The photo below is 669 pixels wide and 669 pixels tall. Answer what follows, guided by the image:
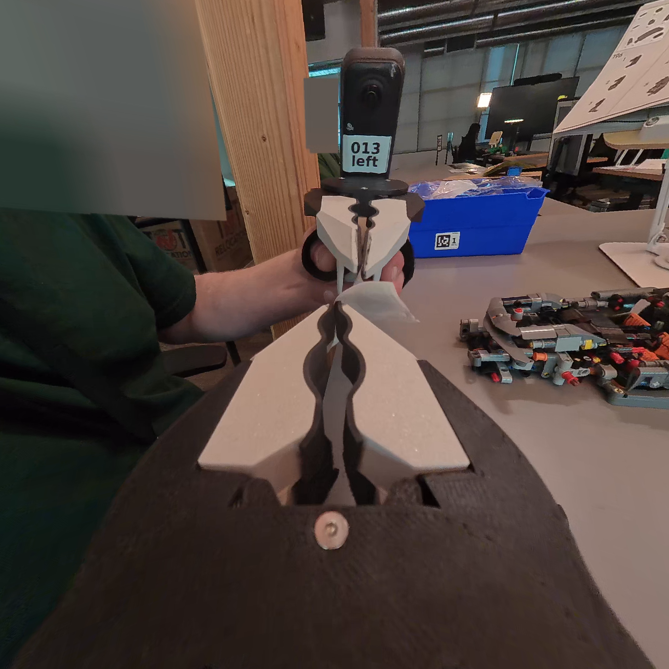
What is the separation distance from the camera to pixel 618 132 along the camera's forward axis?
404mm

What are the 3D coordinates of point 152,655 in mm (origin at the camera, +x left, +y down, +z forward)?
(24, 42, 37)

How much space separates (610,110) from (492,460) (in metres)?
0.599

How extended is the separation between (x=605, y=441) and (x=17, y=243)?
41.1 cm

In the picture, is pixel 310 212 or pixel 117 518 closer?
pixel 117 518

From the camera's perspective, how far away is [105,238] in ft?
0.845

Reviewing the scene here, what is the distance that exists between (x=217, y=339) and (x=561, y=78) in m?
7.543

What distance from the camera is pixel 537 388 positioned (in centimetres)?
24.4

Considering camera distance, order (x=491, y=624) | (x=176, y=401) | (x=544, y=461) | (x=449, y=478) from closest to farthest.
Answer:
(x=491, y=624) < (x=449, y=478) < (x=544, y=461) < (x=176, y=401)

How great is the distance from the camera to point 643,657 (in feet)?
0.132

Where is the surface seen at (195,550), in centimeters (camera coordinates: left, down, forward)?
(2.3, 3.5, 4.7)

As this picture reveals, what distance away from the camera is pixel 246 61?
550 mm

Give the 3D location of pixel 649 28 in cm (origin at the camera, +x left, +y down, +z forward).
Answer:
(-46.0, -44.9, 41.4)

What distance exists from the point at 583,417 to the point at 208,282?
0.412 metres

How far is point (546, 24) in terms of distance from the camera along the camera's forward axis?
4.825 meters

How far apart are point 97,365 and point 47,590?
13.3cm

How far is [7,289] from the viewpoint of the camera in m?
0.173

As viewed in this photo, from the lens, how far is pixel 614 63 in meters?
0.439

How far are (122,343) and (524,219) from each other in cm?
57.2

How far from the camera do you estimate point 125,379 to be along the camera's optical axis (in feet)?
0.789

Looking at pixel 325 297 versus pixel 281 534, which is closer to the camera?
pixel 281 534

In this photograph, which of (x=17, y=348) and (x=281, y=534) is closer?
(x=281, y=534)

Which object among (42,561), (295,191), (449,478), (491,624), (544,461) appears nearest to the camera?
(491,624)
